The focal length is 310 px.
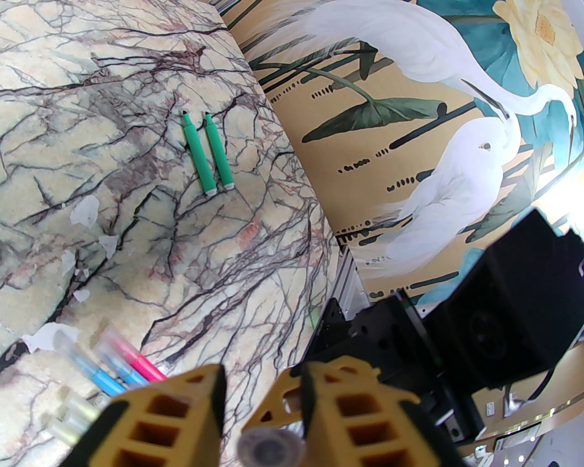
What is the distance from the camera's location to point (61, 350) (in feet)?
0.581

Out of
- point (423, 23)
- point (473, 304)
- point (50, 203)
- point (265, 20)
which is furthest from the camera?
point (265, 20)

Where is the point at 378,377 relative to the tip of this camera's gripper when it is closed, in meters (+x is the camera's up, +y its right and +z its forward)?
(-0.020, 0.054, 0.019)

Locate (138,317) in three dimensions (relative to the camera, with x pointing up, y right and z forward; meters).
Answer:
(-0.084, -0.115, 0.251)

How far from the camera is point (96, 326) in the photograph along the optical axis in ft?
0.699

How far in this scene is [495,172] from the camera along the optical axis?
55.4 centimetres

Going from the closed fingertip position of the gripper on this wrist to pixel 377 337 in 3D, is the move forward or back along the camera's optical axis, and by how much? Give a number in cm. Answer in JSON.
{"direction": "forward", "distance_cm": 3.9}

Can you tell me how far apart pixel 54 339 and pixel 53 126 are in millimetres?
190

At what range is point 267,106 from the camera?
2.051 feet

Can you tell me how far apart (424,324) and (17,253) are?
0.272 meters

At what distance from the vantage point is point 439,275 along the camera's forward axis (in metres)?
0.710

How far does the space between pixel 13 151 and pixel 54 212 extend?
0.069 meters

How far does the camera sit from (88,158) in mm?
250

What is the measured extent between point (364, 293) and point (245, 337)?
0.523m

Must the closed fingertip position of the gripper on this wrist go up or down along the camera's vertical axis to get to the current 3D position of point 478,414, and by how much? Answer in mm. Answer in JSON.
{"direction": "down", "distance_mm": 45}

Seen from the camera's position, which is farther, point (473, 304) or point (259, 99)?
point (259, 99)

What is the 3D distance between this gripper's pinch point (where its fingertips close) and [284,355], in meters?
0.353

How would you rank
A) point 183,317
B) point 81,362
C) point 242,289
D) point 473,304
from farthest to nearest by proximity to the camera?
point 242,289 > point 183,317 > point 81,362 > point 473,304

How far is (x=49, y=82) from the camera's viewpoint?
221 mm

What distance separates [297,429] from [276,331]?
0.164 meters

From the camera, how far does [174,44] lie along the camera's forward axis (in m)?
0.416

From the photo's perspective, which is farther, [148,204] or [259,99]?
[259,99]

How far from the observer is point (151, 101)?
1.122ft

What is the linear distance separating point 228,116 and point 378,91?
0.358 meters

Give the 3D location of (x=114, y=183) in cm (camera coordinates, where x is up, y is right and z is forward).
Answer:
(4.0, -14.8, 27.1)

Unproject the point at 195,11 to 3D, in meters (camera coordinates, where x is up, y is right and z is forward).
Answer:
(0.446, -0.146, 0.506)
